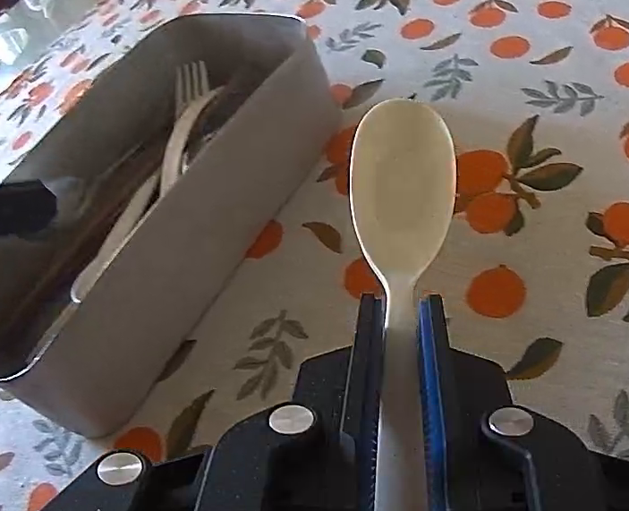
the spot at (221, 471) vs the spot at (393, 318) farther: spot at (393, 318)
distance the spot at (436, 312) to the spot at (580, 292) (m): 0.090
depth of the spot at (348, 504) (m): 0.072
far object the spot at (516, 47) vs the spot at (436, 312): spot at (516, 47)
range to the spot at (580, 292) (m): 0.175
